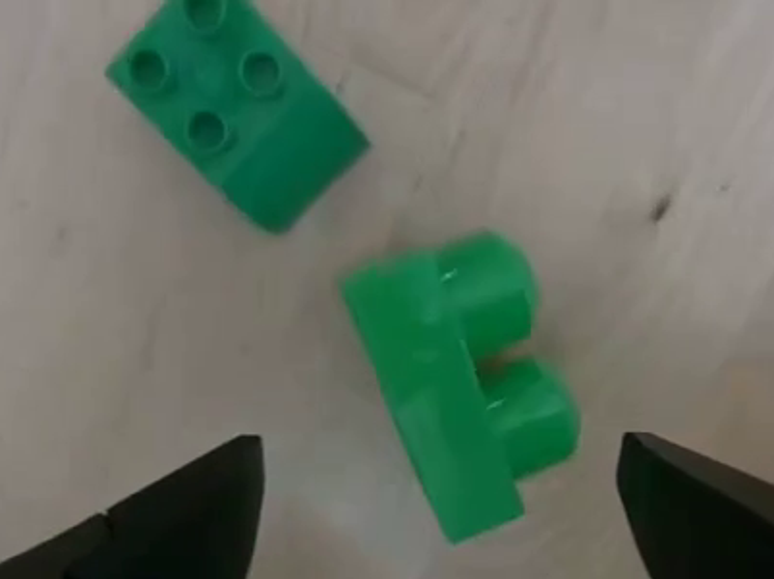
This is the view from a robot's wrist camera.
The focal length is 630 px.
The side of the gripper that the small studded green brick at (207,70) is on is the left.
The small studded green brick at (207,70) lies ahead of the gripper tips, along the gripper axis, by 45 millimeters.
